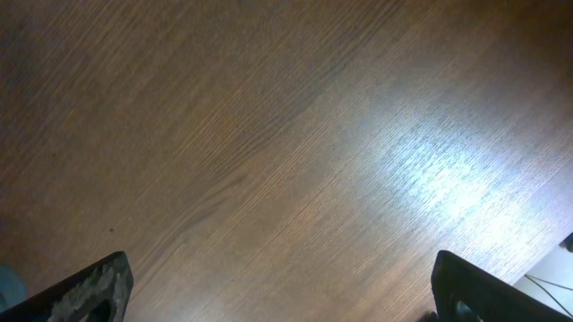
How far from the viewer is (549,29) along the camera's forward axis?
1.028 ft

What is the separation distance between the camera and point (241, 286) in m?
0.345

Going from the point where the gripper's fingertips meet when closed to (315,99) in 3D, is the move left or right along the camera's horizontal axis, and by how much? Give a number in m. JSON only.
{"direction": "right", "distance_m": 0.033}

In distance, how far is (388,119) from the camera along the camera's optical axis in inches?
12.47

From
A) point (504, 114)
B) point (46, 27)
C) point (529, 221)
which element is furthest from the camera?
point (529, 221)

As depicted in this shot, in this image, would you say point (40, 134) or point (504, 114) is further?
point (504, 114)

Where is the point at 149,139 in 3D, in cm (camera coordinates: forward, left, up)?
(29.4, 13.6, 2.0)

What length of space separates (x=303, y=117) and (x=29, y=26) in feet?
0.868

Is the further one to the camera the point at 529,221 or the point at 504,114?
the point at 529,221

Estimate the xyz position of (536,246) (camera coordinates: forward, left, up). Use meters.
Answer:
(0.381, -0.335, -0.115)

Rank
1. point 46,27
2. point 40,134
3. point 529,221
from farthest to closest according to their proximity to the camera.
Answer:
point 529,221 > point 40,134 > point 46,27

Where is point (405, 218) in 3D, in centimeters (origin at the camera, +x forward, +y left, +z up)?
(34.9, -14.6, -7.1)

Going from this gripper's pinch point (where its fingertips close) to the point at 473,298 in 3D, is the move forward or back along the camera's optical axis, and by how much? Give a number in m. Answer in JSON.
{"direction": "back", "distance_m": 0.020}

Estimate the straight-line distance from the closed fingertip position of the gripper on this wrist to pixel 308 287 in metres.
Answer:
0.290

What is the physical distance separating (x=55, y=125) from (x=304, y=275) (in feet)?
1.018

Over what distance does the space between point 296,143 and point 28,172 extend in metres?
0.272

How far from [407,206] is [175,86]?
29.0cm

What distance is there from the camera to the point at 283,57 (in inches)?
11.40

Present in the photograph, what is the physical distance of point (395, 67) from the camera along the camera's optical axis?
304mm

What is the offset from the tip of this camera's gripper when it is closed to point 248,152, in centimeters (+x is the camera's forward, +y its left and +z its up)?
(21.3, 3.7, 4.3)

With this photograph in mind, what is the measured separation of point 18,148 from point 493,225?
542 millimetres

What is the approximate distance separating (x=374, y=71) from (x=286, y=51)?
94 millimetres

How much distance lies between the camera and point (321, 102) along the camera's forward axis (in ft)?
0.999

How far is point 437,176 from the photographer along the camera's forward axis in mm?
340

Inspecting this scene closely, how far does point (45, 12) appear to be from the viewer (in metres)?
0.258

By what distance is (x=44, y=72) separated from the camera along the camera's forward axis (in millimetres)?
269

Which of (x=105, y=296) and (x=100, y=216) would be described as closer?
(x=105, y=296)
